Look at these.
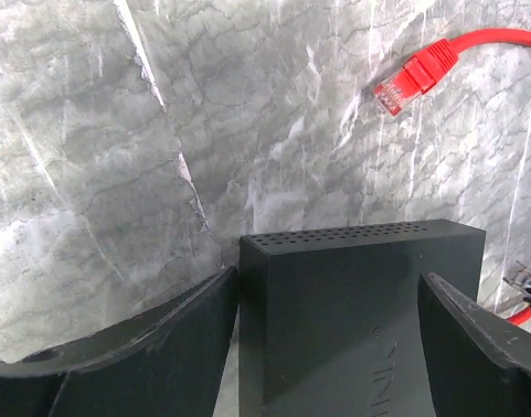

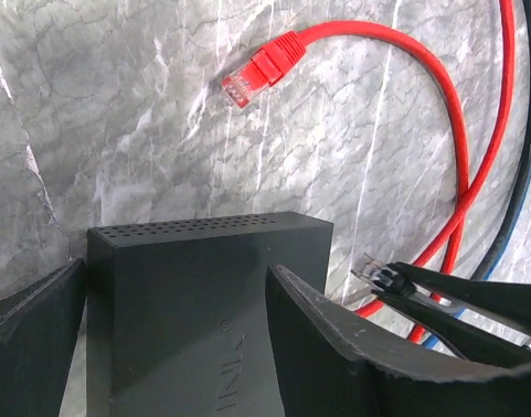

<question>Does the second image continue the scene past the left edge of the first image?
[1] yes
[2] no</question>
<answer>[2] no</answer>
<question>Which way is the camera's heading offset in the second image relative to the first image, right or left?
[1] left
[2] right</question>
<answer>[2] right</answer>
